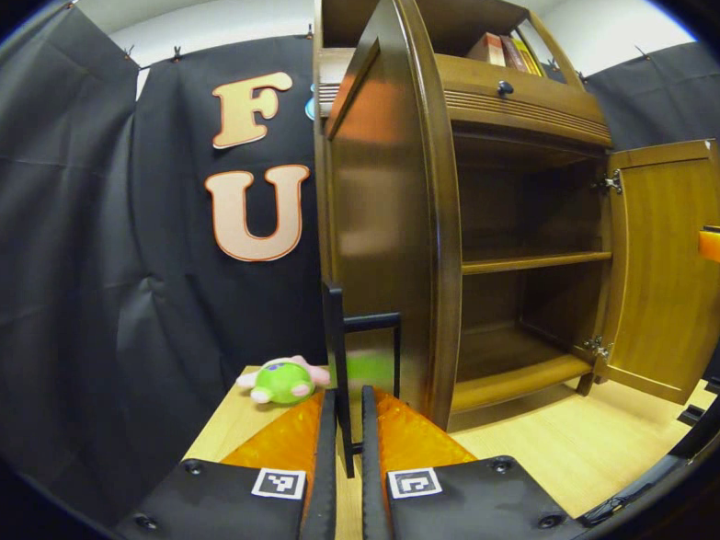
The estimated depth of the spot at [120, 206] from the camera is 65.8 centimetres.
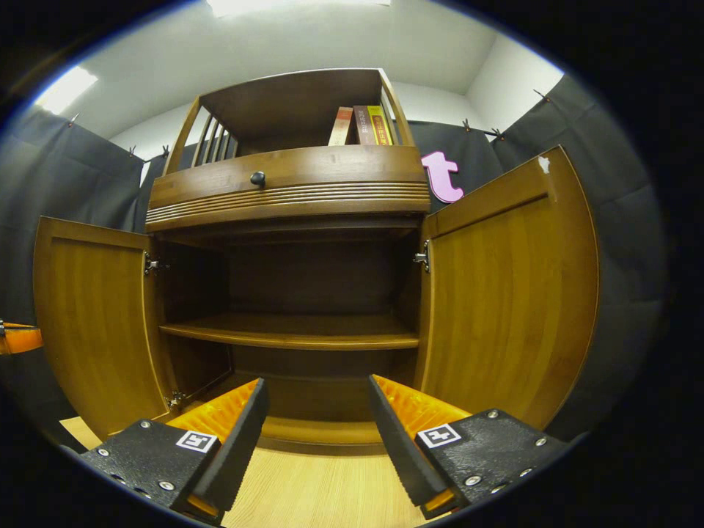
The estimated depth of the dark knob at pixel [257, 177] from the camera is 38.0 centimetres.
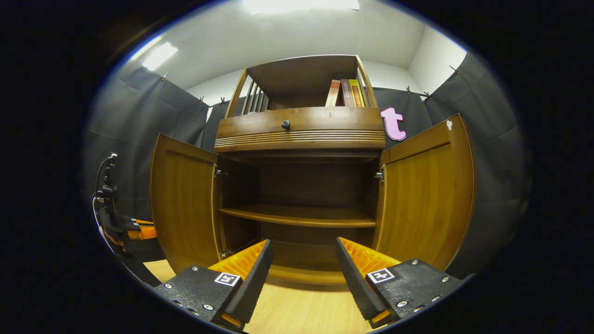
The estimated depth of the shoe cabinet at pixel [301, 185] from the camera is 87.5 centimetres.
